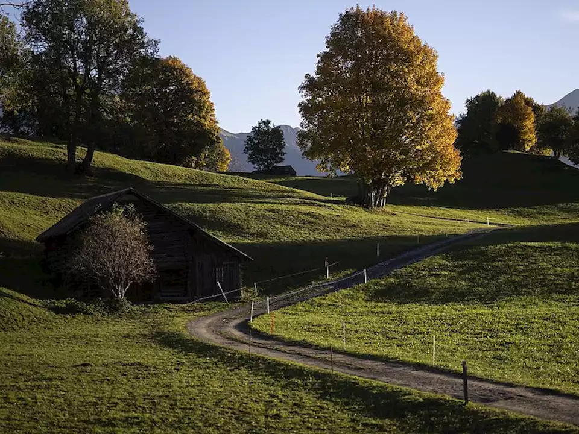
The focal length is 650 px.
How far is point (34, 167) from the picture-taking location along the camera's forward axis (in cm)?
6668

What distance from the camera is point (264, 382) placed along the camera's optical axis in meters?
22.8

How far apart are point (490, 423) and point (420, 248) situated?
3749cm

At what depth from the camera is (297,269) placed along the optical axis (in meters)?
47.6

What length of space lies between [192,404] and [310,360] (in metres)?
6.82

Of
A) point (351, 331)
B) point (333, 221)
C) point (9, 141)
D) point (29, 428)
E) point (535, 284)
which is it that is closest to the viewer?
point (29, 428)

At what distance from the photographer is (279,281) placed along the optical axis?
45728 mm

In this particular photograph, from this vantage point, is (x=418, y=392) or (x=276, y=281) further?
(x=276, y=281)

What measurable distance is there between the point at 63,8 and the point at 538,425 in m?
58.4

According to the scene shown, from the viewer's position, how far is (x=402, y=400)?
19.8m

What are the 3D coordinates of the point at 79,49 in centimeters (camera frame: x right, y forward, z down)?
(-2020, 6335, -1620)

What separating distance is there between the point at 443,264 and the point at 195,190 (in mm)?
30351

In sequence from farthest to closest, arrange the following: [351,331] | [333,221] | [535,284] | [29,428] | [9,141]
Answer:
[9,141] → [333,221] → [535,284] → [351,331] → [29,428]

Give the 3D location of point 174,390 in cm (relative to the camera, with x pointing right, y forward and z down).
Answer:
(-381, 2159, 575)

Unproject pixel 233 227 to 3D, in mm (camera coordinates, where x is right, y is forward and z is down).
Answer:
(-4767, 55229, 894)

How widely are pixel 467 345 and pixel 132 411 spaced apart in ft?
49.4

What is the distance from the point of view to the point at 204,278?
143ft

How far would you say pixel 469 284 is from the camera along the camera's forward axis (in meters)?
43.3

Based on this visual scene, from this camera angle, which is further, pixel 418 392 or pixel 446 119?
pixel 446 119

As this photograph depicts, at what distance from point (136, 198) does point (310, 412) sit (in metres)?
26.5

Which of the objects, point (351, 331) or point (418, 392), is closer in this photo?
point (418, 392)

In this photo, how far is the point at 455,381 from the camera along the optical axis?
22029 mm

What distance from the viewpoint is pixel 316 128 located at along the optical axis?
66135mm
